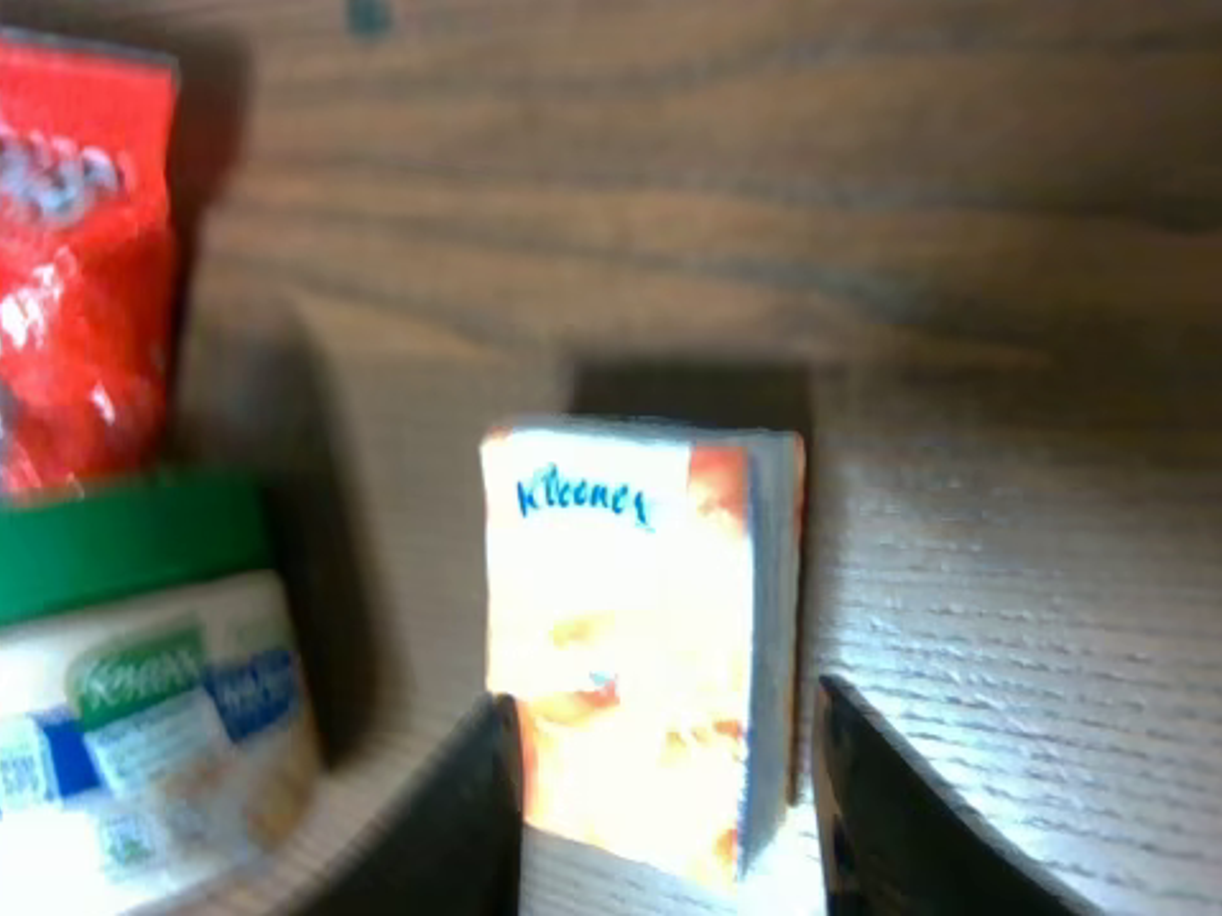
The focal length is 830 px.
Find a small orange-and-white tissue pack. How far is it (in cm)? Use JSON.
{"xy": [641, 511], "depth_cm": 12.8}
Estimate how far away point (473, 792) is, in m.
0.072
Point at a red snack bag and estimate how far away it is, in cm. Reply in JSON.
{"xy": [34, 116], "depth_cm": 19.7}
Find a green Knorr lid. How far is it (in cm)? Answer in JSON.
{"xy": [164, 531], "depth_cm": 16.9}
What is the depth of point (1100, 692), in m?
0.131
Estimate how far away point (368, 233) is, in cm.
18.8
